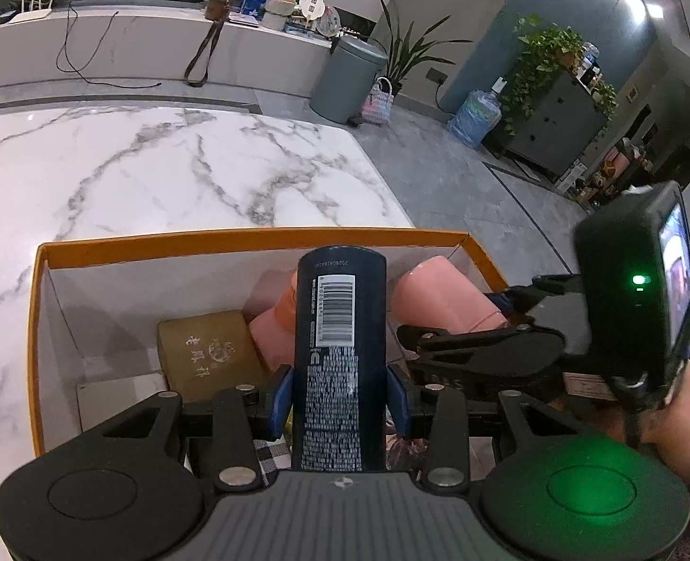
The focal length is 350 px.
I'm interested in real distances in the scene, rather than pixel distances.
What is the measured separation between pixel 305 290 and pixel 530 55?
9.034 ft

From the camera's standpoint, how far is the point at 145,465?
5.6 centimetres

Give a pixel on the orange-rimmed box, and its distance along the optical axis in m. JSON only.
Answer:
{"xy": [246, 242], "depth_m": 0.180}

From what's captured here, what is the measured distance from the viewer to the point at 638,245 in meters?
0.077

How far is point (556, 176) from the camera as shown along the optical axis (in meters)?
3.012

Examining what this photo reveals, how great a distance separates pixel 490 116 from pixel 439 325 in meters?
2.466

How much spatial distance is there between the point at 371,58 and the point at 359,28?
1.736 ft

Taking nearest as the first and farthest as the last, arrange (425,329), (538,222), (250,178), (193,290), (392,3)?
(193,290), (425,329), (250,178), (392,3), (538,222)

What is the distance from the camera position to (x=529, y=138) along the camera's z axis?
241.1cm

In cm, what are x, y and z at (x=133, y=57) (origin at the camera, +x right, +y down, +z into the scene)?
(-90.8, -96.8, 110.2)

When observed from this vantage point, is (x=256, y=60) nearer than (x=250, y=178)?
No

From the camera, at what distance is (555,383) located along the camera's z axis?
0.123m

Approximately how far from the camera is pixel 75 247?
0.125m

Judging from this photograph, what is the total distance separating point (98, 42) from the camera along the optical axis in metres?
0.953

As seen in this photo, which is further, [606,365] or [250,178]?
[250,178]

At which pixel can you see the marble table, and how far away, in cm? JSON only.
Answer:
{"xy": [151, 171], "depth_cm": 33.3}

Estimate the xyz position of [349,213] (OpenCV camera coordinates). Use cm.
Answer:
(0.6, -8.1, 42.9)

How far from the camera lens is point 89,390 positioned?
16.1 centimetres

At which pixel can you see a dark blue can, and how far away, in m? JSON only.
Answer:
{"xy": [338, 332], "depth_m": 0.136}

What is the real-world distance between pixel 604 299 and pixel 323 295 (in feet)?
0.347
